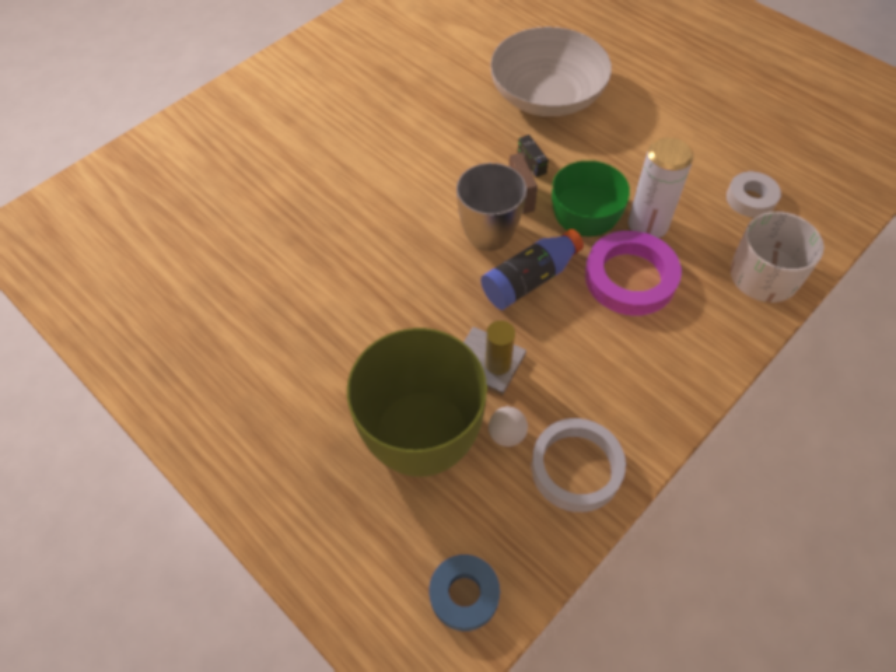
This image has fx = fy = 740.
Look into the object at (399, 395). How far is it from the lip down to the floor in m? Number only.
0.11
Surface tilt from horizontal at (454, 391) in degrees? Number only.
72
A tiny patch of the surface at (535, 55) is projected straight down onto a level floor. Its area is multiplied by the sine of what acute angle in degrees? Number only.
50
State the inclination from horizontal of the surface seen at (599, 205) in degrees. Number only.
0
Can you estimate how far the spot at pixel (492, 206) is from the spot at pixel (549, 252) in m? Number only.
0.13
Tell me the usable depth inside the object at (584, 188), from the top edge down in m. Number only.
0.04
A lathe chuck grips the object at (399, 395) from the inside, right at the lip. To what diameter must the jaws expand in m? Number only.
0.13
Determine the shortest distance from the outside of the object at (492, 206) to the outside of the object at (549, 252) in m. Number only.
0.03
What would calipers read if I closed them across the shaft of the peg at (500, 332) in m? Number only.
0.03
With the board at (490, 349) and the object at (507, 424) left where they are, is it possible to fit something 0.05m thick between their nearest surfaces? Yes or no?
No
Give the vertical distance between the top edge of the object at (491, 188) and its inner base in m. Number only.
0.08
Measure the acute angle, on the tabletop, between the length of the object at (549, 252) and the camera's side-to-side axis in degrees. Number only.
37
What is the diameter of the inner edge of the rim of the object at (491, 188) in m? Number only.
0.08
